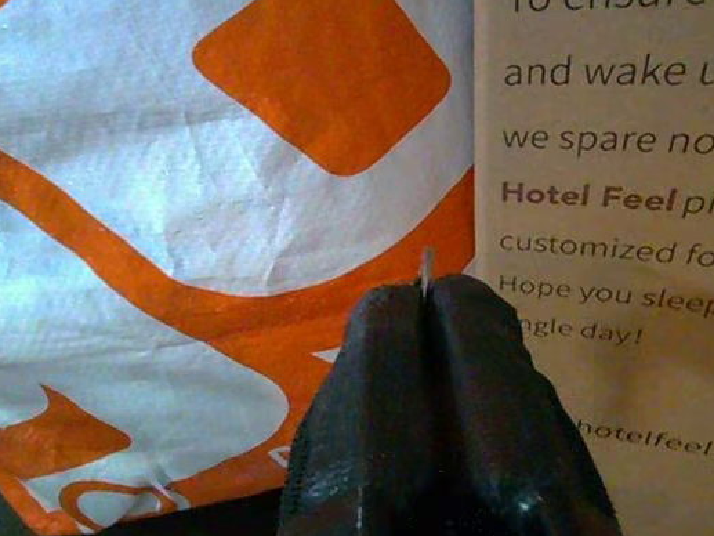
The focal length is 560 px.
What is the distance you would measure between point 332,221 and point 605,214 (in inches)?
3.54

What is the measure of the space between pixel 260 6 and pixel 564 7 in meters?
0.081

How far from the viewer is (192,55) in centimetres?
14.9

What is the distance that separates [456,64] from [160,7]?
9.0 centimetres

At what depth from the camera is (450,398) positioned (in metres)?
0.070

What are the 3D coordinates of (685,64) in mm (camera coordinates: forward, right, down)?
(99, 61, -37)

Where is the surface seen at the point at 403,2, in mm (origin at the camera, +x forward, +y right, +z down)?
(159, 14, -77)

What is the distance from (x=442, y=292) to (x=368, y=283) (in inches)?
4.52

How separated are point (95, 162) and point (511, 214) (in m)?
0.125

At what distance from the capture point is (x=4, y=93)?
6.23 inches

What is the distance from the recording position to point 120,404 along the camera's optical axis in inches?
9.35

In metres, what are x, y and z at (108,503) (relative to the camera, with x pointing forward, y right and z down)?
(0.280, -0.122, 0.115)

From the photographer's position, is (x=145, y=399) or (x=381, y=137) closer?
(x=381, y=137)

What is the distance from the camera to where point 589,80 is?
10.6 centimetres

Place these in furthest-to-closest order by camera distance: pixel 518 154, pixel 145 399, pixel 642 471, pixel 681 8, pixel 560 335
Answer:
pixel 145 399 > pixel 642 471 > pixel 560 335 > pixel 518 154 > pixel 681 8

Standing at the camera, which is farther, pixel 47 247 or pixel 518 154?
pixel 47 247

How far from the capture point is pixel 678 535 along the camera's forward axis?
0.205 m

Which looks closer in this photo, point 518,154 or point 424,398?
point 424,398

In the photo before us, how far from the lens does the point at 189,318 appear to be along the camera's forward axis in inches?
8.21

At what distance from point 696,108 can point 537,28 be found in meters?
0.034

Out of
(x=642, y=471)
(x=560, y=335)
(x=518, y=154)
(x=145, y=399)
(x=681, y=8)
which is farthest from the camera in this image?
(x=145, y=399)

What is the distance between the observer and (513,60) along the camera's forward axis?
0.356 ft

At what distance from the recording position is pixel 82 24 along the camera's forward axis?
0.144 metres
